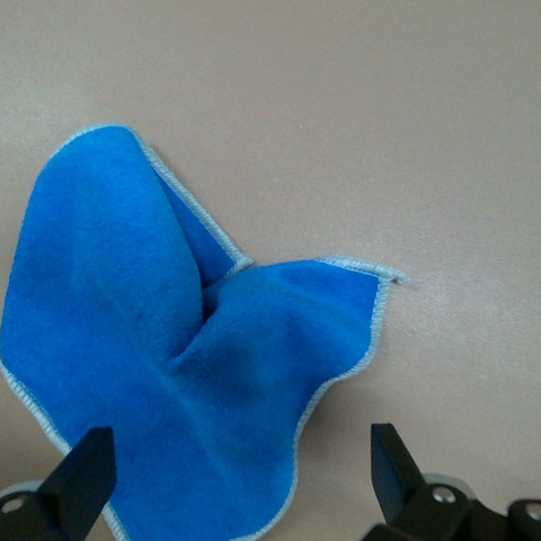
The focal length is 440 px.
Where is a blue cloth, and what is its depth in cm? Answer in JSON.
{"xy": [143, 329], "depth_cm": 17.9}
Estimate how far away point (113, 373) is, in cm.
23.8
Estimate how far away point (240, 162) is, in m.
0.240
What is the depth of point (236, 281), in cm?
21.1
